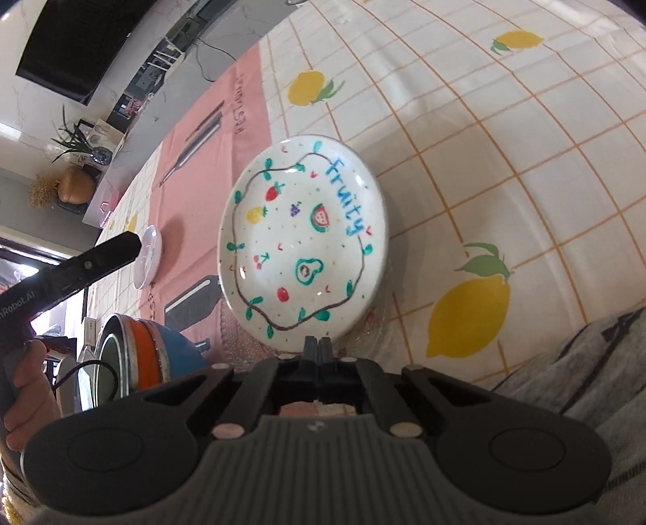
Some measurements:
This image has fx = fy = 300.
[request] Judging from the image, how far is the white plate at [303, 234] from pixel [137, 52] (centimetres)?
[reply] Somewhere around 201 cm.
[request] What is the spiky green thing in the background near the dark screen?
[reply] A potted plant
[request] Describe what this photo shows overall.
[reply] A table is covered with a checked cloth printed with yellow fruit, and a pink strip runs along part of it. A decorated dish, a small pale dish and a stack of bowls sit on it, with a dark gripper in the foreground. A dark screen and a potted plant can be seen in the background.
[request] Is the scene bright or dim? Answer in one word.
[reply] Bright
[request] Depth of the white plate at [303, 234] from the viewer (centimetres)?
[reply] Roughly 18 cm.
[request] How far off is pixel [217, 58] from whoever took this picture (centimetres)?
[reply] Approximately 128 cm.
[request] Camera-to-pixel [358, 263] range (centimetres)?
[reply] It's 15 cm away.
